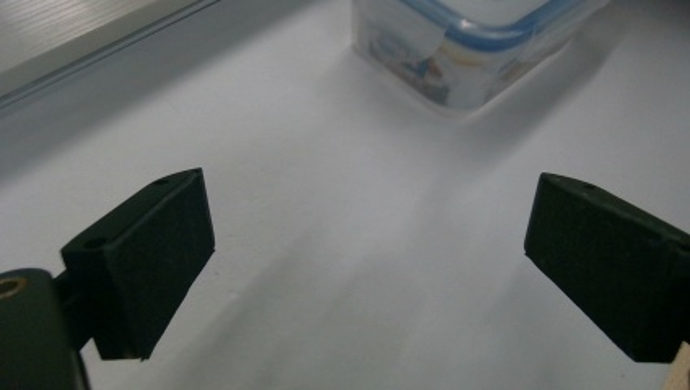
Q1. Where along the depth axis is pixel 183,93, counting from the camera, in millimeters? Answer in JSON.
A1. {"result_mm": 172}

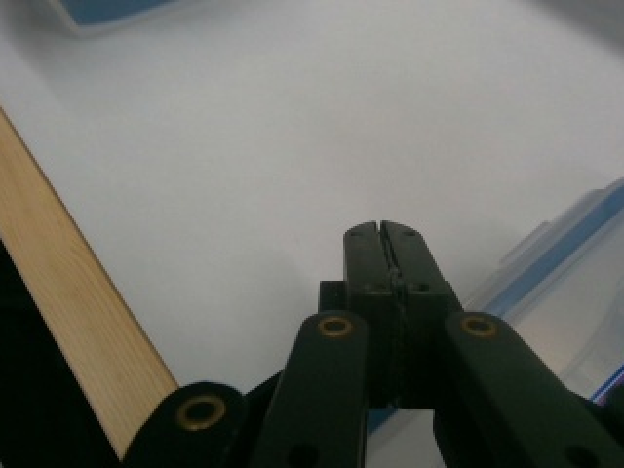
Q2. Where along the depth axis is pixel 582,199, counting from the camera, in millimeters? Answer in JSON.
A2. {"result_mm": 154}

